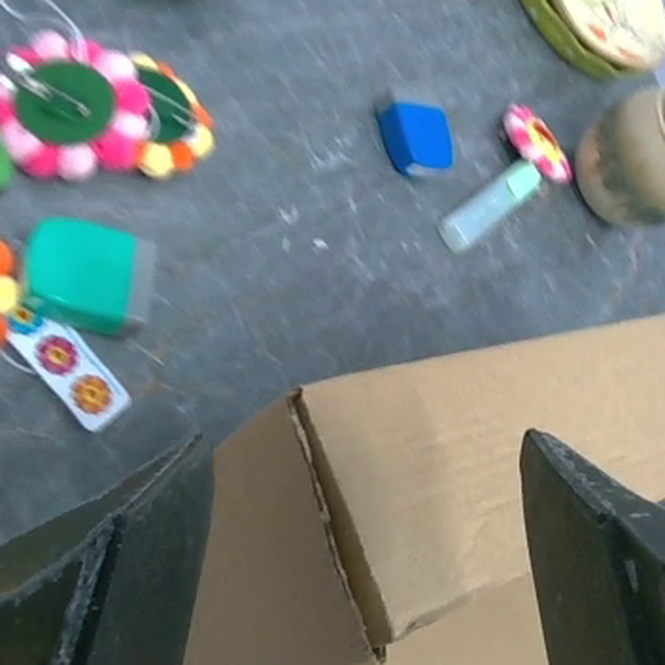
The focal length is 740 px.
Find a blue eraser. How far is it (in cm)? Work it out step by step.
Location: (414, 131)
Endpoints: (407, 98), (425, 175)
Size in the image = √((425 - 407)² + (175 - 98)²) = 79 px
Actual size ≈ 5.0 cm
Depth = focal length · actual size / size in the image = 740 · 5.0 / 79 = 46.8 cm
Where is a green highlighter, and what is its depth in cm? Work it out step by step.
Location: (87, 272)
Endpoints: (25, 261), (150, 290)
Size in the image = √((150 - 25)² + (290 - 261)²) = 128 px
Actual size ≈ 5.1 cm
Depth = focal length · actual size / size in the image = 740 · 5.1 / 128 = 29.5 cm
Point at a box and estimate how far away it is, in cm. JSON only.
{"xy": [369, 518], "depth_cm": 16.4}
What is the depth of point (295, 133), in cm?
43.1
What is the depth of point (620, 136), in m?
0.545
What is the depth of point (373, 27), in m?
0.502
